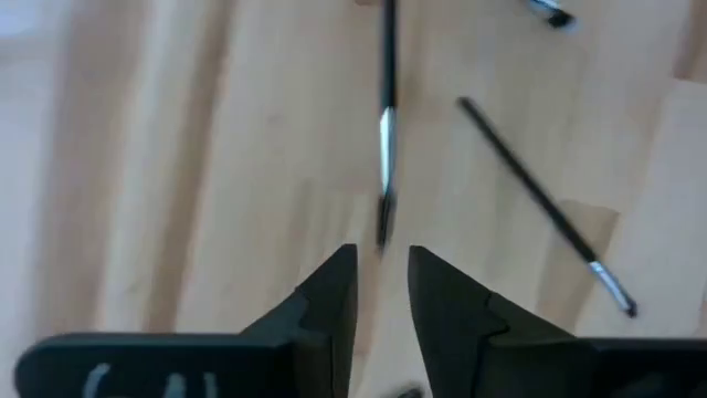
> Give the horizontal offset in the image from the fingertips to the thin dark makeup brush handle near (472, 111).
2 in to the right
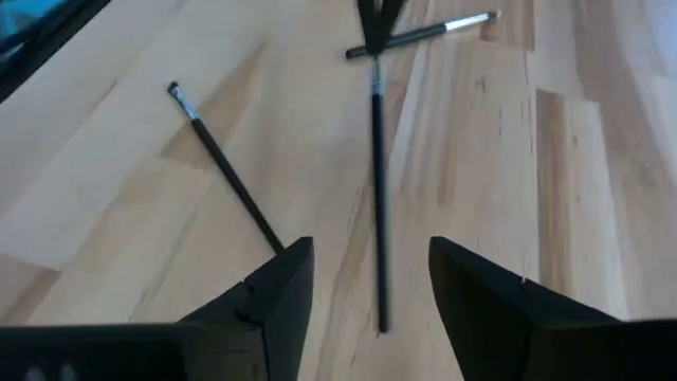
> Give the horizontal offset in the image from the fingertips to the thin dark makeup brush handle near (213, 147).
3 in to the left
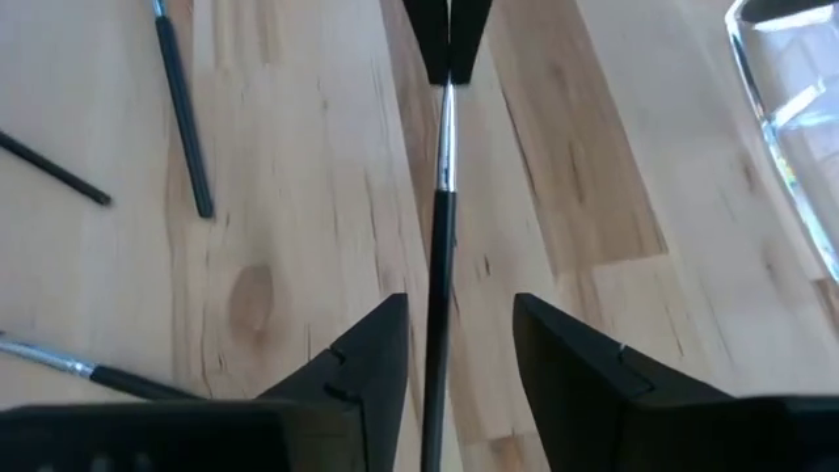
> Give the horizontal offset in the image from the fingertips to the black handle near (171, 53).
5 in to the left
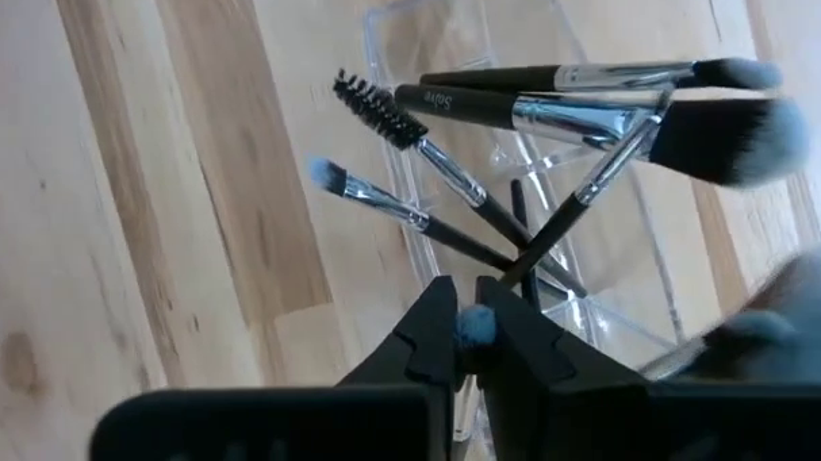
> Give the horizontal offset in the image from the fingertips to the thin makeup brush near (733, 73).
2 in to the right
